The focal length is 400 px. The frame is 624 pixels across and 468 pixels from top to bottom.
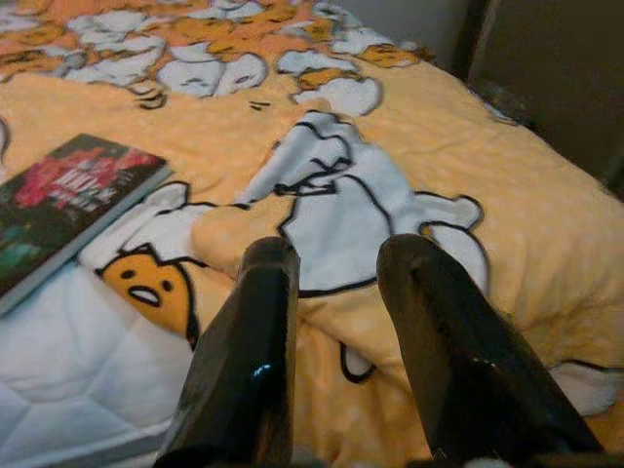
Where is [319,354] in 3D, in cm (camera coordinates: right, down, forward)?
(0.4, 9.2, 29.0)

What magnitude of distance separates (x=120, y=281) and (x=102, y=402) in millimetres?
89

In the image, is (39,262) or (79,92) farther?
(79,92)

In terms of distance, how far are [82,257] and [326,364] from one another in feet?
0.734

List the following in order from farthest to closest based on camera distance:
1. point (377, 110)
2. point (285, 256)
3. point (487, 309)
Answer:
1. point (377, 110)
2. point (285, 256)
3. point (487, 309)

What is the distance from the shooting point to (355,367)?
0.952 feet

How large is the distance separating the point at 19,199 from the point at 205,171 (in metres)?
0.175

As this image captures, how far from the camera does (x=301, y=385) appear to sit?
29.1cm

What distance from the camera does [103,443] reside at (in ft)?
0.950

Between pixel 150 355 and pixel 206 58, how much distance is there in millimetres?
574

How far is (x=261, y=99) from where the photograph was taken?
54.4cm

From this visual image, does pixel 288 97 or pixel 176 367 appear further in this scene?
pixel 288 97

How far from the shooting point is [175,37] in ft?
2.614

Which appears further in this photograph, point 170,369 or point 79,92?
point 79,92

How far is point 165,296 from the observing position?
0.291m

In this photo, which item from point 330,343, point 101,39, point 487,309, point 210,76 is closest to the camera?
point 487,309

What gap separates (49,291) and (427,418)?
0.339 meters

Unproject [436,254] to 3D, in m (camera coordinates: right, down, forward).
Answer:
(0.026, 0.005, 0.084)

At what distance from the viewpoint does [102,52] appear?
0.740m

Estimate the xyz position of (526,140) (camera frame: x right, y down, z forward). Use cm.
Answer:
(26.3, -11.0, 48.6)

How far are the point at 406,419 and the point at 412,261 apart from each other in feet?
0.867

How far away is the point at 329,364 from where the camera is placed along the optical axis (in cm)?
29.0

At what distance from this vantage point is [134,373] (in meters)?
0.297
